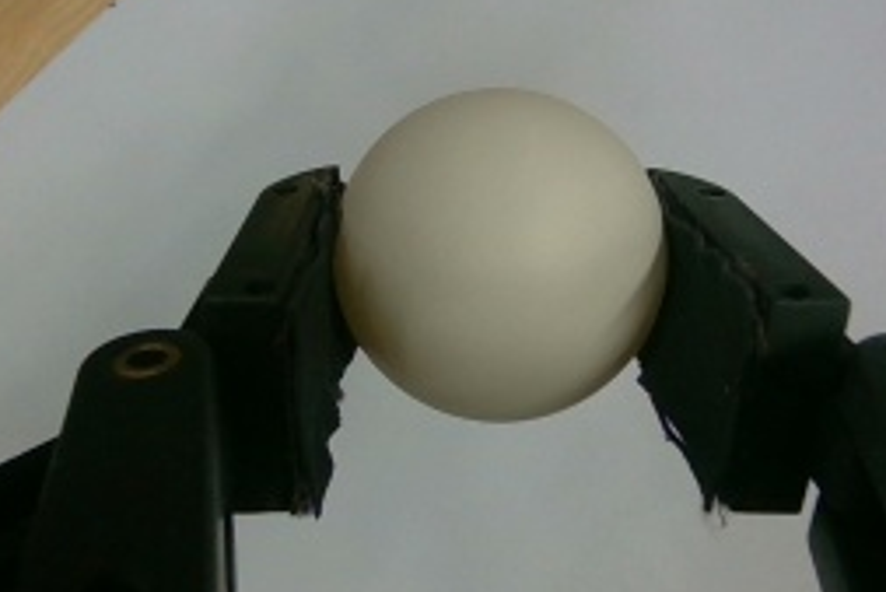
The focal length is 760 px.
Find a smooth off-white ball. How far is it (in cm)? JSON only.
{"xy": [499, 267], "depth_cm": 8.4}
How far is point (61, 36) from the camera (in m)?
0.329
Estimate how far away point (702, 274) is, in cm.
8.6
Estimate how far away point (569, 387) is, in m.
0.088
